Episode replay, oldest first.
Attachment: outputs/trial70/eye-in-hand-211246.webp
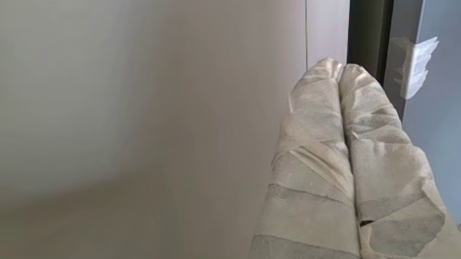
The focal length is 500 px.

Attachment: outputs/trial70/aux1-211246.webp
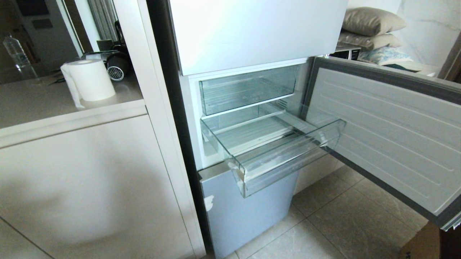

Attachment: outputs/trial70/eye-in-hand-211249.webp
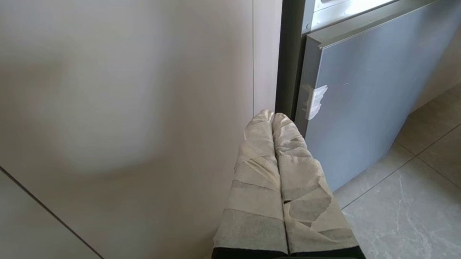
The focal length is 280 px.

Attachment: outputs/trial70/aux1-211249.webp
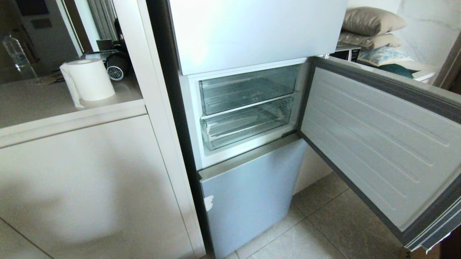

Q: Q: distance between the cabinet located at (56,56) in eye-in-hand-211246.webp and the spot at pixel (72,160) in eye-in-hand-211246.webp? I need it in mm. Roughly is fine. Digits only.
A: 125
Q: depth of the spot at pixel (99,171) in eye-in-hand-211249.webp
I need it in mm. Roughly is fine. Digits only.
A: 512
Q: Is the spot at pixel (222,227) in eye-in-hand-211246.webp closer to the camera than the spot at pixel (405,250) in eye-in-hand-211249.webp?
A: Yep.
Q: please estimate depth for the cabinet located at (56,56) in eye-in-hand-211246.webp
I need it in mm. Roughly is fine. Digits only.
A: 449
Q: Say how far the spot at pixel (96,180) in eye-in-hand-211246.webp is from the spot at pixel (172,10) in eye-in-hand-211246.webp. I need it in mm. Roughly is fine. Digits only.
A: 208
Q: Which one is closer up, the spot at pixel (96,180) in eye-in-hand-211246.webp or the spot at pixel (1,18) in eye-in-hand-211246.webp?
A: spot at pixel (1,18) in eye-in-hand-211246.webp
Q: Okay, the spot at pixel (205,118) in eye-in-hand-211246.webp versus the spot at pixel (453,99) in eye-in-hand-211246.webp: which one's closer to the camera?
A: spot at pixel (205,118) in eye-in-hand-211246.webp
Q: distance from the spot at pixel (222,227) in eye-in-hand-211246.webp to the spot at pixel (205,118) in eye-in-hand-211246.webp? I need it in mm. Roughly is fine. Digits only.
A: 229
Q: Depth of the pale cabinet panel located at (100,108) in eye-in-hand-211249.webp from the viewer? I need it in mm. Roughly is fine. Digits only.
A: 441
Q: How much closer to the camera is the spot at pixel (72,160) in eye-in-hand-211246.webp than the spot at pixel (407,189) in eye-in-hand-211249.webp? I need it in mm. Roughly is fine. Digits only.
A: 621
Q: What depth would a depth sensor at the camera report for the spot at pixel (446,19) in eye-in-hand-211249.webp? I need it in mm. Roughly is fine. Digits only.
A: 735
